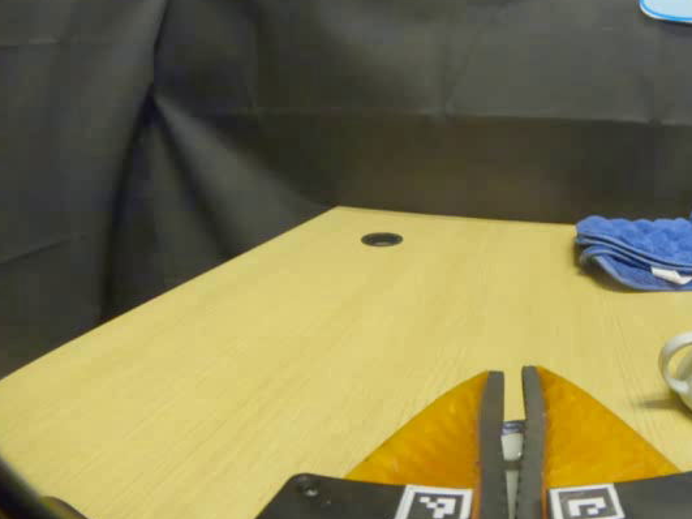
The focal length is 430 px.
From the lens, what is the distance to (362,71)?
0.61 m

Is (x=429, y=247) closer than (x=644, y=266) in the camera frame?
No

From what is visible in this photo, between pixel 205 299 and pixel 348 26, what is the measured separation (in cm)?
51.1

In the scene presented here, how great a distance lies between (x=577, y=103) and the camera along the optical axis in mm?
497

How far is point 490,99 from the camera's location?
1.805ft

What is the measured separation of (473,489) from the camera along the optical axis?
0.08 metres

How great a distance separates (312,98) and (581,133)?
0.45 metres

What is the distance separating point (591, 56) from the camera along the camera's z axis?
461 mm

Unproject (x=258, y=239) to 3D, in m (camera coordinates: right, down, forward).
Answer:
(-0.176, -0.039, 0.821)

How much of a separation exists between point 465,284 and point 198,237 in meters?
0.63

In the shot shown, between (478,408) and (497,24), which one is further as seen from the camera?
(497,24)

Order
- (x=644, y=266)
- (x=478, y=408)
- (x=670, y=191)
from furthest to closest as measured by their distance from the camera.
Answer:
1. (x=670, y=191)
2. (x=644, y=266)
3. (x=478, y=408)

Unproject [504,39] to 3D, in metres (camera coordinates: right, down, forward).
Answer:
(0.215, -0.372, 0.506)

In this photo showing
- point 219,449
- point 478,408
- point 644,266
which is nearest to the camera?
point 478,408

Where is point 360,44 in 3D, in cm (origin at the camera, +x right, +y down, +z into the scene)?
(-0.2, -38.2, 59.3)

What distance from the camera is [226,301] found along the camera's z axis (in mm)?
419

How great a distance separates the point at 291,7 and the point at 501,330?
0.66 metres

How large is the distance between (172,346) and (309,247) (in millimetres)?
281

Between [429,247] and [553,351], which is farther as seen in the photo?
[429,247]

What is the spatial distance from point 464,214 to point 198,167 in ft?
1.74

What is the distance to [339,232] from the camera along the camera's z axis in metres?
0.64

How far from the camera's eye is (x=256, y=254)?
54.6 cm

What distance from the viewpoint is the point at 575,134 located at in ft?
1.70
